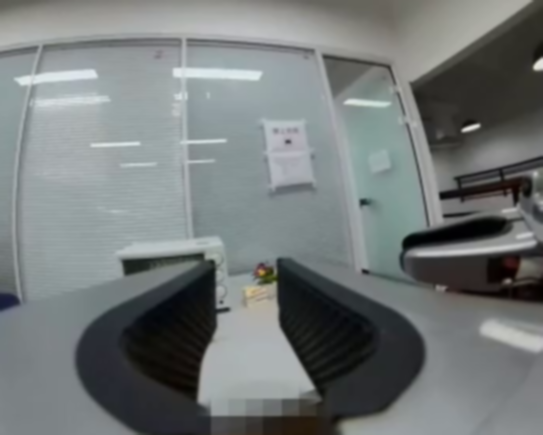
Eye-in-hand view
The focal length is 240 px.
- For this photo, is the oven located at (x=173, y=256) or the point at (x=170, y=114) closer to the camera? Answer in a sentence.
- The oven located at (x=173, y=256) is nearer.
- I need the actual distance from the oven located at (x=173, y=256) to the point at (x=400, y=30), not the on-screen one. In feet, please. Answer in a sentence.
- My estimate is 9.5 feet.
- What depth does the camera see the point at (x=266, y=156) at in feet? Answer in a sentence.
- The point at (x=266, y=156) sits about 4.9 feet away.
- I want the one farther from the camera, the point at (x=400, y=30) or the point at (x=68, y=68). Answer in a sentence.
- It's the point at (x=400, y=30).
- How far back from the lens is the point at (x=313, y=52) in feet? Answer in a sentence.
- It's 5.3 feet away.
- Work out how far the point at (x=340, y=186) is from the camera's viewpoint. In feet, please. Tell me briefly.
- Roughly 5.5 feet.
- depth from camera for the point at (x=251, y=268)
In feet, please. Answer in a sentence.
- The depth is 4.8 feet.
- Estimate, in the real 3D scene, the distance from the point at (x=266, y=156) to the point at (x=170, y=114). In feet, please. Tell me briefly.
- Best guess: 2.2 feet.
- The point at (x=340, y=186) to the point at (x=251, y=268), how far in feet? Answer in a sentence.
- My estimate is 2.7 feet.
